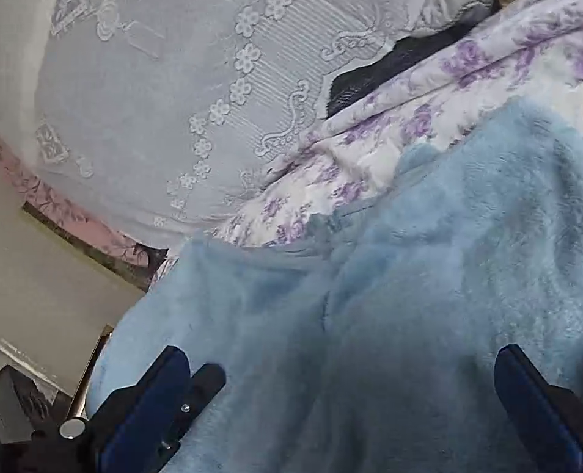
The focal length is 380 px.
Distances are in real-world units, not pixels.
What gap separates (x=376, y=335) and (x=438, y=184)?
3.39 inches

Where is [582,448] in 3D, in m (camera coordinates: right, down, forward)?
(0.060, 0.046, 0.052)

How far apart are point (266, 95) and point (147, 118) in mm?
270

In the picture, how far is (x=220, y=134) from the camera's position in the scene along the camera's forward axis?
66.2 centimetres

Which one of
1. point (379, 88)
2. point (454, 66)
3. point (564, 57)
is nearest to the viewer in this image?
point (564, 57)

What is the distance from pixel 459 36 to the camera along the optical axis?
1.226 ft

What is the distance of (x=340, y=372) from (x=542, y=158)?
14.3 centimetres

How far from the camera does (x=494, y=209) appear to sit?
0.514 ft

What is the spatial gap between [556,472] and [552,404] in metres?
0.018

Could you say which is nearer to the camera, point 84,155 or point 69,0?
point 69,0

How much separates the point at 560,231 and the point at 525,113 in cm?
6.6

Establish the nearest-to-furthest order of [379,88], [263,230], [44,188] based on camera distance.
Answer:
[379,88] → [263,230] → [44,188]

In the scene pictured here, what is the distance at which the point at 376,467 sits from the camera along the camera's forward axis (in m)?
0.137

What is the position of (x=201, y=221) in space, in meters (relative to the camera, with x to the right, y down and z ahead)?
(-0.219, -0.036, 0.903)

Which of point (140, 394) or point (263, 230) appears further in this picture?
point (263, 230)

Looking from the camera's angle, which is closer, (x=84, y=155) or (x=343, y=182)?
(x=343, y=182)

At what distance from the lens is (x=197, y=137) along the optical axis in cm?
68.5

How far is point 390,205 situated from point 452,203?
0.132 feet

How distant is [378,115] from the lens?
35.6 centimetres

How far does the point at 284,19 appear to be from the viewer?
45.5 centimetres

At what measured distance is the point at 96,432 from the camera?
70 mm

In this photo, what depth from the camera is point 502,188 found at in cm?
15.4

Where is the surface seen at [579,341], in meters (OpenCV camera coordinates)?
(0.096, 0.036, 0.096)
